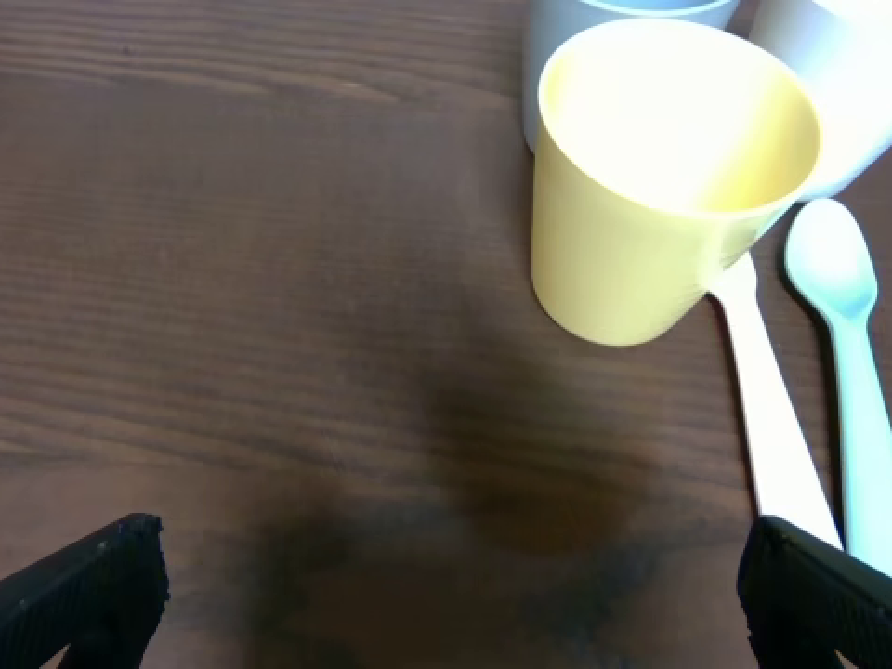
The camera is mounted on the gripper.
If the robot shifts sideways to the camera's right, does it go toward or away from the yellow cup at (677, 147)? Toward.
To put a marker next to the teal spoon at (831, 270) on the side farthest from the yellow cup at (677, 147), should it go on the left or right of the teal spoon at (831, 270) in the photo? Right.
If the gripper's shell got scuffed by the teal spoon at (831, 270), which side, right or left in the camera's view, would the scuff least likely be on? Left.
